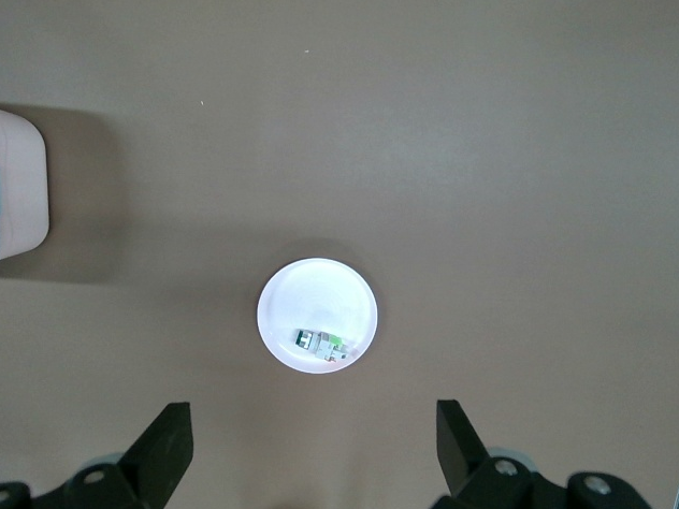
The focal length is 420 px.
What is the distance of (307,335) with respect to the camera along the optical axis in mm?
645

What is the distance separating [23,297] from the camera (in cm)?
64.9

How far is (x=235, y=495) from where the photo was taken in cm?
71.0

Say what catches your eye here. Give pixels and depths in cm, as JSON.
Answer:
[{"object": "pink plate", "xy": [308, 299], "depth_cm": 64.6}]

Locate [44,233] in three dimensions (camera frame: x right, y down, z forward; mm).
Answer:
(-439, -31, 616)

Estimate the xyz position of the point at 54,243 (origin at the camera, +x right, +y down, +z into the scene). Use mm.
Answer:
(-438, -17, 635)

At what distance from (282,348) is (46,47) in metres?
0.551

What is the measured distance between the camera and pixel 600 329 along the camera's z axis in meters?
0.664

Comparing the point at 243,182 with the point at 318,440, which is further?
the point at 318,440

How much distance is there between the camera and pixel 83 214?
0.628 metres

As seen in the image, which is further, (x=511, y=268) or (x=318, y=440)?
(x=318, y=440)

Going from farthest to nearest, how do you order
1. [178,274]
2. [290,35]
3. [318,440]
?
[318,440] > [178,274] > [290,35]

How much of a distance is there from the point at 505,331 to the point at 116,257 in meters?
0.623

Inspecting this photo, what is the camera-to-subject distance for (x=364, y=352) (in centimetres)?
66.7

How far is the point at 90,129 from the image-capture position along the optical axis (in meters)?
0.607

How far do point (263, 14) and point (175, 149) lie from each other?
9.03 inches

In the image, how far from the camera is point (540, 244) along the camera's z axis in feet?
2.100

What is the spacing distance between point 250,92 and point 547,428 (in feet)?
2.362
